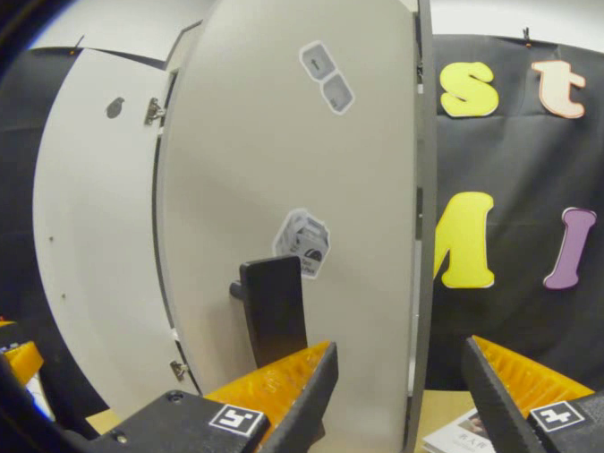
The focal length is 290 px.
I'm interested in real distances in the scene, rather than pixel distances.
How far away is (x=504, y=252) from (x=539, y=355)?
1.555 feet

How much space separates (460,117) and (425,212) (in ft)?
2.239

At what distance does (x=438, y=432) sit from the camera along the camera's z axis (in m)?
0.414

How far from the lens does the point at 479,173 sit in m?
0.711

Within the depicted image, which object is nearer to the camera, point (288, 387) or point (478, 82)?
point (288, 387)

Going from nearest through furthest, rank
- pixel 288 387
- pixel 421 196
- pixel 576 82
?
pixel 288 387 → pixel 421 196 → pixel 576 82

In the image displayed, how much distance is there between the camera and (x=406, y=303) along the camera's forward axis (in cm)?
29.6

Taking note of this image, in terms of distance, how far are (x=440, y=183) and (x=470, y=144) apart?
0.557ft

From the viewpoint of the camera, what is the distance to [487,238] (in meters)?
0.703

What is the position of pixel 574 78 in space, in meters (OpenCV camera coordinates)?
(0.821, -0.592, 0.483)

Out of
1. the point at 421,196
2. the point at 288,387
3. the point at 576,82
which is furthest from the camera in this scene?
the point at 576,82

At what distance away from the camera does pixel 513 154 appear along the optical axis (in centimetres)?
64.9

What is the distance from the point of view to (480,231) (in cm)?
71.4

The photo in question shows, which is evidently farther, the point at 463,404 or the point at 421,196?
the point at 463,404

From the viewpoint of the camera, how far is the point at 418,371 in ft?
0.980

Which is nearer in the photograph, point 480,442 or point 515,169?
point 480,442

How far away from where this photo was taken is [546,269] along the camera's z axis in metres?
0.615

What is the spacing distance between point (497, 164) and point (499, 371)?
0.817 metres

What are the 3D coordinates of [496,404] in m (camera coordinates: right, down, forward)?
(0.065, 0.078, 0.069)

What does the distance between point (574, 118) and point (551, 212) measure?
0.370m

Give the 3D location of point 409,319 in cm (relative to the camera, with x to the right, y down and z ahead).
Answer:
(11.9, 12.4, 30.0)

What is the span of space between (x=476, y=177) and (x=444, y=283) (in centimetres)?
38.4

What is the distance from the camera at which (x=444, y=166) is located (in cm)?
76.9
